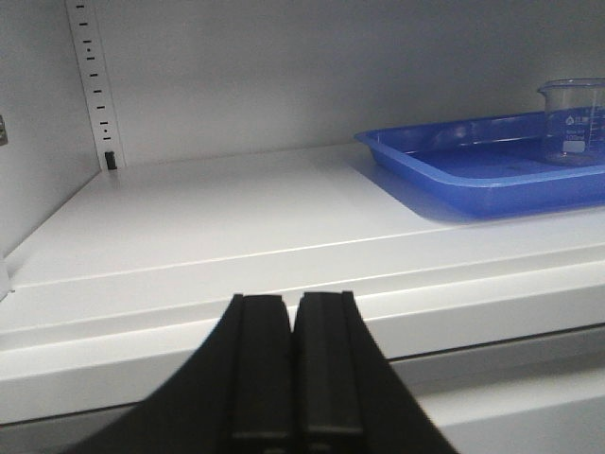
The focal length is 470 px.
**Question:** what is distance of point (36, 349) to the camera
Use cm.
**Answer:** Approximately 22.4cm.

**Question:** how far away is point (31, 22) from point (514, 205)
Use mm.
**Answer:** Approximately 451mm.

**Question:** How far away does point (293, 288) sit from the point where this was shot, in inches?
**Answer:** Estimated at 9.9in.

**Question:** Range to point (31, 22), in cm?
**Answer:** 44.4cm.

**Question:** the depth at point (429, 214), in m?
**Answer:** Looks like 0.340m.

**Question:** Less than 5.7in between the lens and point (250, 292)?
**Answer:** no

